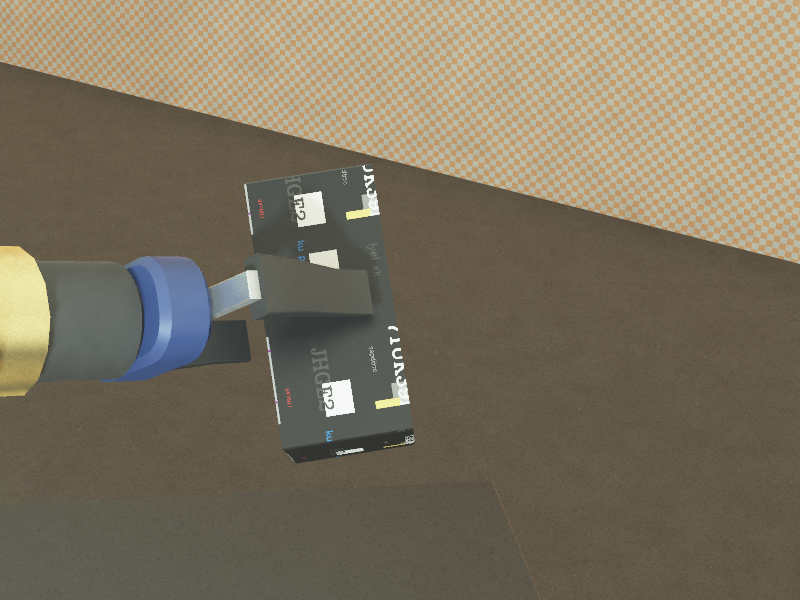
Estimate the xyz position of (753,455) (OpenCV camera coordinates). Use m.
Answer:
(0.543, 0.239, 2.564)

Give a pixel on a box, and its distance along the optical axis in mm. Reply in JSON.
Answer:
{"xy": [332, 356], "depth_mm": 769}

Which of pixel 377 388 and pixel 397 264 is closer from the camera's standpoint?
pixel 377 388

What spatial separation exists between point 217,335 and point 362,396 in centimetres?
9.7

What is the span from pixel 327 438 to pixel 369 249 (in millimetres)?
90

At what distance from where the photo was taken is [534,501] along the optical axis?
2.41 metres

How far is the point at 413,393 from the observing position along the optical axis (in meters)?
2.67

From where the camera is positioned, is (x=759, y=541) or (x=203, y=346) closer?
(x=203, y=346)

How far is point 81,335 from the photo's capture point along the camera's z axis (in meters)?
0.69

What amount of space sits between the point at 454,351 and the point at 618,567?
63.2 cm

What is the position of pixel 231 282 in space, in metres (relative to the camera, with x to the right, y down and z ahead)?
(-0.072, -0.007, 0.712)

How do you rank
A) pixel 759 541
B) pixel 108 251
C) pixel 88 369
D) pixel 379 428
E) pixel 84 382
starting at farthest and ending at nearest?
pixel 108 251
pixel 84 382
pixel 759 541
pixel 379 428
pixel 88 369

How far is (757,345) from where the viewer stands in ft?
9.49

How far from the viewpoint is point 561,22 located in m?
3.25

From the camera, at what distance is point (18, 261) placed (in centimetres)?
68.1

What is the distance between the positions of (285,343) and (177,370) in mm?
1952

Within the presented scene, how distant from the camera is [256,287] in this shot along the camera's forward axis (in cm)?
70.5

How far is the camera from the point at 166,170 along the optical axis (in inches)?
135.28
